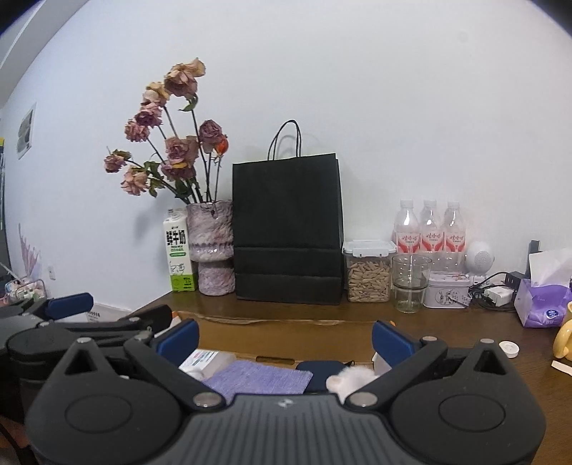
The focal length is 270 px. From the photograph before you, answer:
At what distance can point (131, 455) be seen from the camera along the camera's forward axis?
0.105ft

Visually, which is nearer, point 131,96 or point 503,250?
point 503,250

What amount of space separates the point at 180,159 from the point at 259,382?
0.468 meters

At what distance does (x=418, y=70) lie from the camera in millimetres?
497

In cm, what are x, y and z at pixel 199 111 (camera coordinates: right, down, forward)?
(-26.2, -43.9, 67.7)

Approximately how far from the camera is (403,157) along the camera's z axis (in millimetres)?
572

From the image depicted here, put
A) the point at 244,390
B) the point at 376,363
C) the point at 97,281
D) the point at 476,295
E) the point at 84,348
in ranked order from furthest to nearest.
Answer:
1. the point at 97,281
2. the point at 476,295
3. the point at 376,363
4. the point at 244,390
5. the point at 84,348

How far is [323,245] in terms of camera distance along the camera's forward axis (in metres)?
0.562

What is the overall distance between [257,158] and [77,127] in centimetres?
98.6

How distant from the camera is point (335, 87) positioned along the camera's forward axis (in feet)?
1.871

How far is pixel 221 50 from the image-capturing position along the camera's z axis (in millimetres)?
611

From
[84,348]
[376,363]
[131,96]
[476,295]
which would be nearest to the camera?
[84,348]

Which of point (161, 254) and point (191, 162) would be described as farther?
point (161, 254)

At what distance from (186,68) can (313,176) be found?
34.1cm

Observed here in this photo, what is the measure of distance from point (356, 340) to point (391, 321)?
0.174m

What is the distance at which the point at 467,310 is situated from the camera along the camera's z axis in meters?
0.466

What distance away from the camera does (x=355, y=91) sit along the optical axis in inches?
22.07

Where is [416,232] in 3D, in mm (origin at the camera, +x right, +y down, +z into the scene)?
(301, -60, 567)

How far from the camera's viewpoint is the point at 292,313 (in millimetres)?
550

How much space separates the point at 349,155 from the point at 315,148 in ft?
0.285

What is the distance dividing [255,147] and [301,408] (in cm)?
69.7

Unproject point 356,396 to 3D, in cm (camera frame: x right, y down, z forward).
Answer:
(1.7, 3.3, 5.7)
